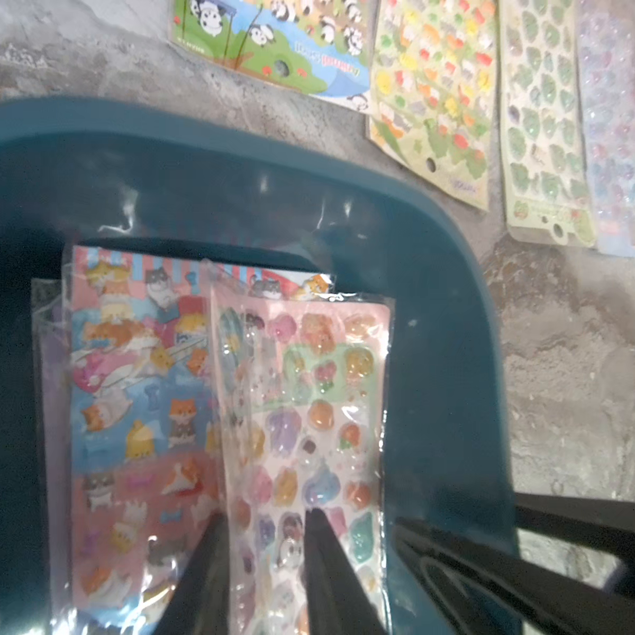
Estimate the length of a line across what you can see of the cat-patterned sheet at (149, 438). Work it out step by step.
Real size ≈ 4.0 cm
Edges: (71, 440), (219, 437)
Size in the image = √((219 − 71)² + (440 − 437)²) = 148 px
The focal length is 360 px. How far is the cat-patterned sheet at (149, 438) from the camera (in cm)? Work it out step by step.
Depth = focal length × real size ÷ size in the image = 360 × 4.0 ÷ 148 = 9.7 cm
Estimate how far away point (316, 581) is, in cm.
7.4
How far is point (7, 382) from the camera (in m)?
0.109
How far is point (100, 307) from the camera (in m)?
0.098
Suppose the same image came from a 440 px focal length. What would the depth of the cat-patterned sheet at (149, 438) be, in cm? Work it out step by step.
Depth = focal length × real size ÷ size in the image = 440 × 4.0 ÷ 148 = 11.9 cm
